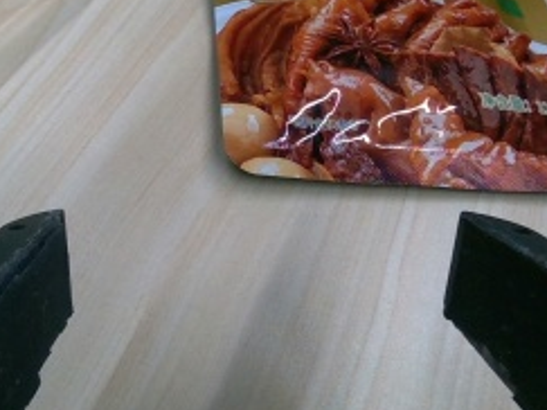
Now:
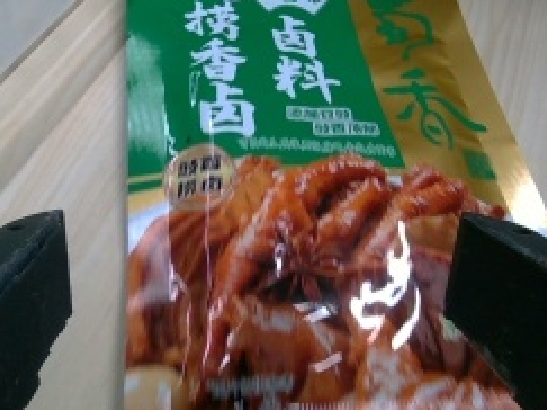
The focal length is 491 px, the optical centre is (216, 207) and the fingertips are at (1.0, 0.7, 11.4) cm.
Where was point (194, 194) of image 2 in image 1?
out of view
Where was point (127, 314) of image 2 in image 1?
[219, 69]
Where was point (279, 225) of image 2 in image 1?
[343, 17]
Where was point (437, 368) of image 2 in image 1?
[477, 129]
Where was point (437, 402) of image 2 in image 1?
[477, 154]
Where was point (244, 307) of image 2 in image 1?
[318, 67]
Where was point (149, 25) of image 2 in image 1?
out of view
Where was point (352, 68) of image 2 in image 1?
out of view
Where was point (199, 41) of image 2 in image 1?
out of view
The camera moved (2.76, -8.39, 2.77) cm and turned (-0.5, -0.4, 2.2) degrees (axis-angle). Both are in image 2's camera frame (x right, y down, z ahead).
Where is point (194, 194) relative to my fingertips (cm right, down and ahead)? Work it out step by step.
Same point in image 1: out of view, so can't triangulate
Depth by eye ≈ 16.7 cm
Right of the camera = (x - centre x) · depth / focal length = (194 - 216) · 16.7 / 491 = -0.7 cm
Down from the camera = (y - centre y) · depth / focal length = (194 - 207) · 16.7 / 491 = -0.4 cm
From the fingertips = (right, down, depth) - fingertips = (-0.7, -0.4, 16.7) - (1.0, 0.7, 11.4) = (-1.7, -1.1, 5.3) cm
If I closed now, would that point be between the fingertips? no
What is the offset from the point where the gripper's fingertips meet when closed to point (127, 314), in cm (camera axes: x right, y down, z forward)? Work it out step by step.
Same point in image 1: (219, 69)
Lens distortion: small
Corrected for the turn = (219, 69) rotated by (0.5, 0.4, -2.2) degrees = (217, 64)
Parallax in y = 64 - 314 = -250 px
Pixels from centre = 64 - 207 = -143 px
Depth = (focal length · move down - pixels from centre · move ahead) / parallax = (491 · (-8.39) - (-143) · 2.77) / (-250) = (-4119.49 - (-396.11)) / (-250) = -3723.38 / (-250) = 14.9 cm
Right of the camera = (x - centre x) · depth / focal length = (127 - 216) · 14.9 / 491 = -2.7 cm
Down from the camera = (y - centre y) · depth / focal length = (314 - 207) · 14.9 / 491 = 3.2 cm
From the fingertips = (right, down, depth) - fingertips = (-2.7, 3.2, 14.9) - (1.0, 0.7, 11.4) = (-3.7, 2.5, 3.5) cm
If I closed now, would that point be between the fingertips? no
